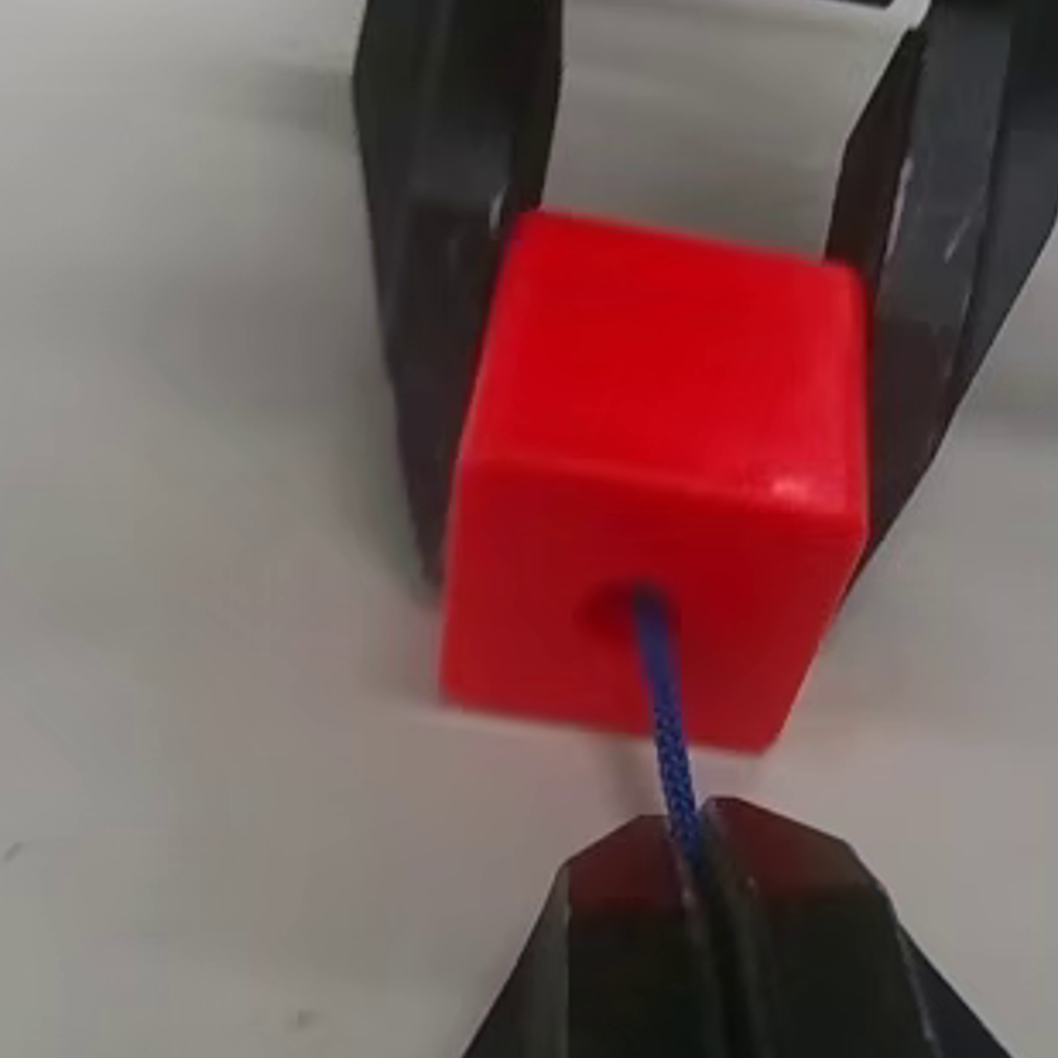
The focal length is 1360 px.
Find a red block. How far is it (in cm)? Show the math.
Pixel: (659, 477)
Edge pixels: (461, 452), (867, 519)
Span in pixels = √((867 − 461)² + (519 − 452)²) = 411 px
Physical span ≈ 2.8 cm
Depth = focal length × physical span / span in pixels = 1360 × 2.8 / 411 = 9.3 cm
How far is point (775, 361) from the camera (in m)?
0.099
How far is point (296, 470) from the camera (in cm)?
12.8
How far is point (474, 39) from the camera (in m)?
0.112
